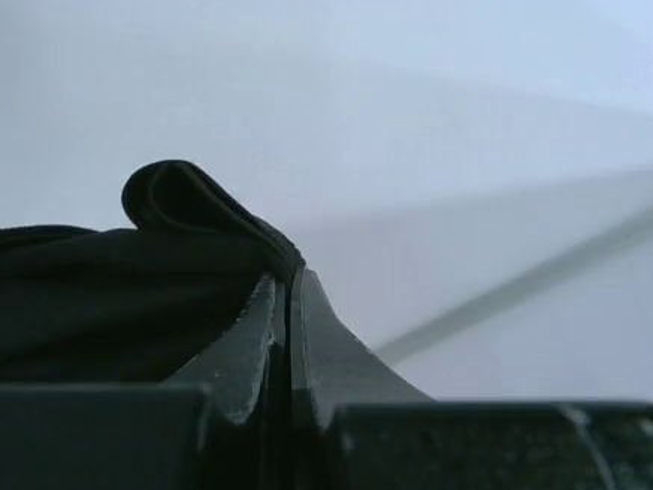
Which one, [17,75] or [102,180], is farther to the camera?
[102,180]

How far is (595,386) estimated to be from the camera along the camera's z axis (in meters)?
0.837

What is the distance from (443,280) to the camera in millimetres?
914

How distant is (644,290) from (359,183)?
45.8cm

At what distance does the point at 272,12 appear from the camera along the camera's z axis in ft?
1.640

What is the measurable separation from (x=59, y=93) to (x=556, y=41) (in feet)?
1.592

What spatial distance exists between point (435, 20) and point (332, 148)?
17.6cm

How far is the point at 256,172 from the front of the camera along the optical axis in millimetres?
651

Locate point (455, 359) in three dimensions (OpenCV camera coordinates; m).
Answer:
(0.206, 0.183, 0.968)

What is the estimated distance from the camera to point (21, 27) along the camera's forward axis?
18.15 inches

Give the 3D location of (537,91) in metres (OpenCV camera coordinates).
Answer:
(0.228, -0.166, 0.637)

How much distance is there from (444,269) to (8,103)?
0.622m

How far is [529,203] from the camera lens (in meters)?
0.799

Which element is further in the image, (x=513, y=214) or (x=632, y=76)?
(x=513, y=214)

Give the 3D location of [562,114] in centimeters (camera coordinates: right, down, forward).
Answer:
(26.9, -15.0, 67.3)

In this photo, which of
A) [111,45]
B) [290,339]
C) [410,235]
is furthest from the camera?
[410,235]

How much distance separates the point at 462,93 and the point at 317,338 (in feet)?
1.856

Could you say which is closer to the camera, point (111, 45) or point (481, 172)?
point (111, 45)

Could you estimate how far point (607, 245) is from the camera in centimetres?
89.3

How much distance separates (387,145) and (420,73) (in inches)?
3.84

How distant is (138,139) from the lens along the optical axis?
58.0cm

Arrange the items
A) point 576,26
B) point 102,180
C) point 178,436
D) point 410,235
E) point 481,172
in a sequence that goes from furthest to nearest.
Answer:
point 410,235, point 481,172, point 102,180, point 576,26, point 178,436

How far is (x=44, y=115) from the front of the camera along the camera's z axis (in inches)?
20.99
